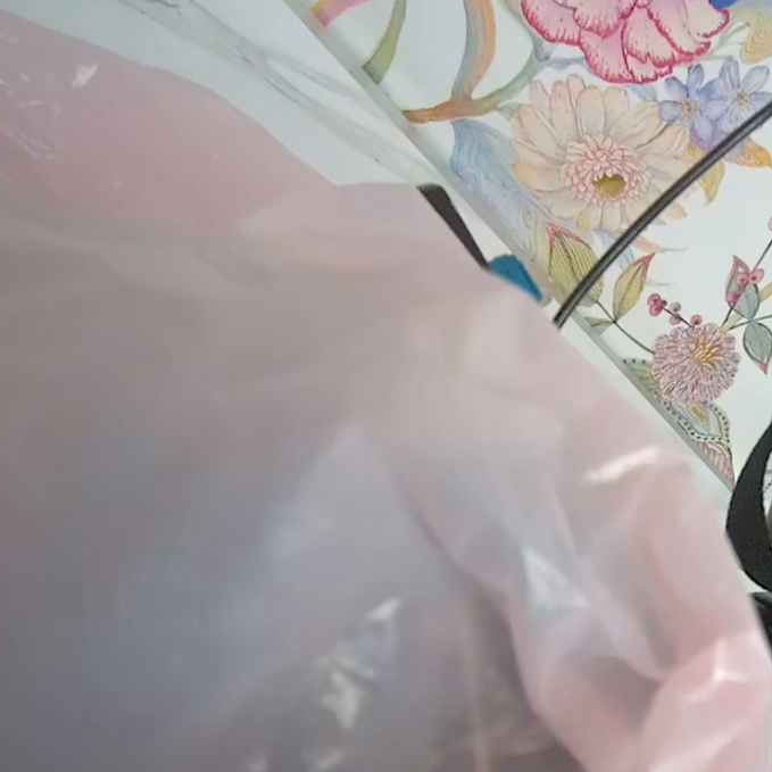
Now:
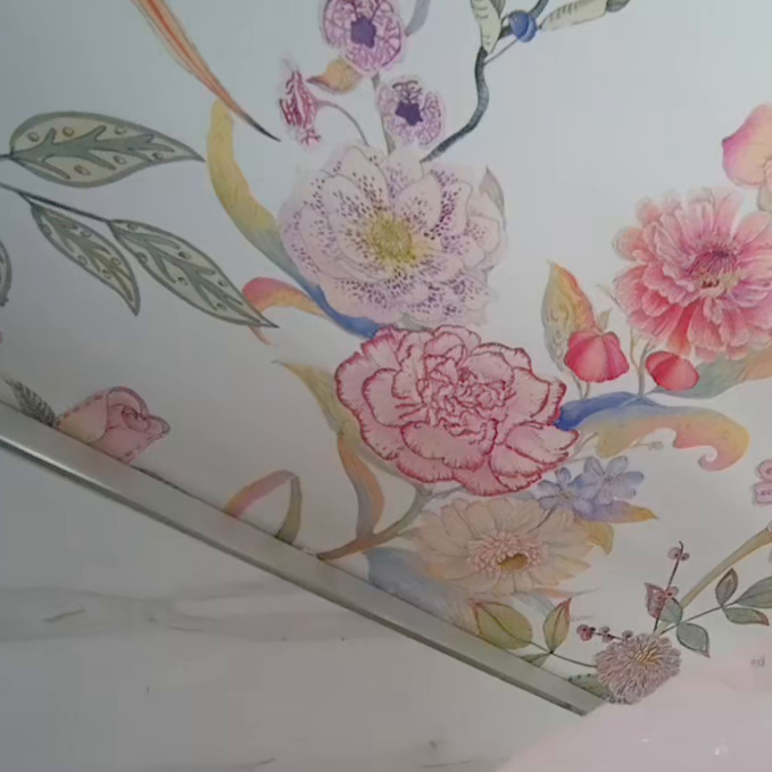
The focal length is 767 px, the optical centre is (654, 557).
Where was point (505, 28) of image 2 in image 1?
out of view
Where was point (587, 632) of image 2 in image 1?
[657, 305]
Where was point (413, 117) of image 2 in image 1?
out of view
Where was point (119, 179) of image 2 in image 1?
out of view
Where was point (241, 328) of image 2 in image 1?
out of view
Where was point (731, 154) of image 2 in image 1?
out of view
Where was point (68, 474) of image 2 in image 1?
out of view
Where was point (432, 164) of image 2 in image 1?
out of view
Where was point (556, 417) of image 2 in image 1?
out of view
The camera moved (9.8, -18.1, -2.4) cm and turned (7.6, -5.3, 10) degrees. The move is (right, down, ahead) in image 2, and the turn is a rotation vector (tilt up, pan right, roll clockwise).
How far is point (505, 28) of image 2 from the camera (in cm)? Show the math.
In image 1: out of view, so can't triangulate
Estimated depth ~ 37.0 cm
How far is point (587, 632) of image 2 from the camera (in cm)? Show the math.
In image 1: (657, 305)
Lens distortion: small, but non-square pixels can throw off triangulation
Estimated depth ~ 70.0 cm
